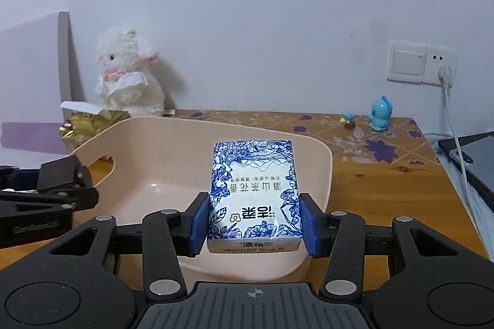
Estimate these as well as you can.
Which sits further from the lens, the wall socket at (423,63) or the wooden table at (385,183)?
the wall socket
Looking at this photo, is the tub at (145,163) or the blue figurine at (381,113) farther from where the picture was taken?
the blue figurine
Find the true width of the blue-and-white tissue pack at (255,191).
roughly 4.1 centimetres
which is deeper the blue-and-white tissue pack at (255,191) or the black block at (59,171)
the black block
